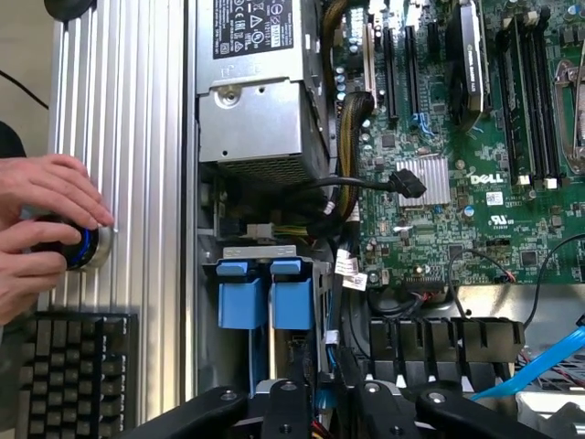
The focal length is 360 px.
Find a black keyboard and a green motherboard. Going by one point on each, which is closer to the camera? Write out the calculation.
Black keyboard: at (79, 356), depth ≈ 36.5 cm
Green motherboard: at (484, 210), depth ≈ 31.8 cm
Depths: 31.8 < 36.5
Closer to the camera: green motherboard
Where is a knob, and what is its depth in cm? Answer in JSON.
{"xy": [90, 251], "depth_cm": 39.0}
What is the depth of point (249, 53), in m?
0.21
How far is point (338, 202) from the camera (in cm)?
27.2
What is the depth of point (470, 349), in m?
0.24
